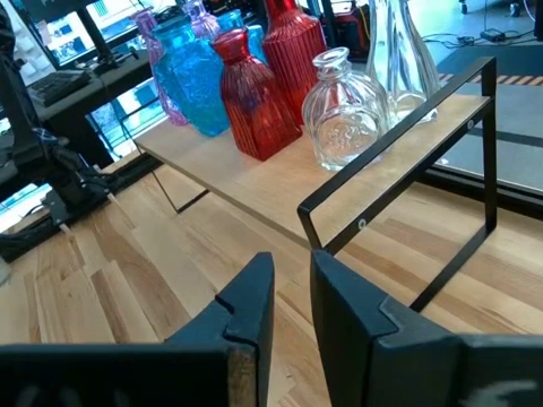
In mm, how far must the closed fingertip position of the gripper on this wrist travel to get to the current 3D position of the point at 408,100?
237

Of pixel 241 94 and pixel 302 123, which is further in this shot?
pixel 302 123

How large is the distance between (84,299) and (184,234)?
17.1 centimetres

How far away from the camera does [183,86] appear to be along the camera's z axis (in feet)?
1.320

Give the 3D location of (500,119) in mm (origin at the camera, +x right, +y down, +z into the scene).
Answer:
(1181, -435, 1931)

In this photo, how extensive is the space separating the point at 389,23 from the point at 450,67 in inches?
105.37

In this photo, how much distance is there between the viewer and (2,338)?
1.667ft

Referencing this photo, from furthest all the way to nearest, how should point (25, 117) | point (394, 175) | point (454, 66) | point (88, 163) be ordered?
1. point (454, 66)
2. point (88, 163)
3. point (25, 117)
4. point (394, 175)

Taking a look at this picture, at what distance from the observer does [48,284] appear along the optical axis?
57.9 centimetres

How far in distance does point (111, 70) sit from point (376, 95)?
112.2 centimetres

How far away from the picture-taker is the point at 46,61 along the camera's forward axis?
260.1 centimetres

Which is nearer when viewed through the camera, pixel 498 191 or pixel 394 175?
pixel 394 175

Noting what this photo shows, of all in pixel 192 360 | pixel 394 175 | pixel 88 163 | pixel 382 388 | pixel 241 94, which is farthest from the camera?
pixel 88 163

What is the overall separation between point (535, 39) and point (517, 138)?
3.963 ft

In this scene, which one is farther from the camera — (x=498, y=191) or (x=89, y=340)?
(x=89, y=340)

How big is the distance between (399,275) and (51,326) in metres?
0.465

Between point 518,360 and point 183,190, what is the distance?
2.195 feet

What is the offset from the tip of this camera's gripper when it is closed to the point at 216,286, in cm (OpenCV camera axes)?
(-7.4, 8.4, 34.2)

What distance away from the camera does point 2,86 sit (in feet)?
2.052

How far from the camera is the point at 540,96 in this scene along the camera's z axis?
77.43 inches

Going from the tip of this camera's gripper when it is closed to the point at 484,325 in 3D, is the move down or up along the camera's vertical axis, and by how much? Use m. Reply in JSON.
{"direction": "down", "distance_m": 0.083}

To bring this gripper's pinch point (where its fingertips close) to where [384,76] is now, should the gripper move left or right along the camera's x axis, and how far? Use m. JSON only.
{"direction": "right", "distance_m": 0.084}

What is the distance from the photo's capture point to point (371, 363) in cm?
6.2

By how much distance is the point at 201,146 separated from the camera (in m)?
0.430

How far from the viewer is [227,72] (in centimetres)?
32.3

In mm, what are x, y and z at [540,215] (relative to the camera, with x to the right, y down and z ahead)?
(267, 12, 373)

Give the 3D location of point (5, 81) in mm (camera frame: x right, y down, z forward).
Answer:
(-474, -216, 625)
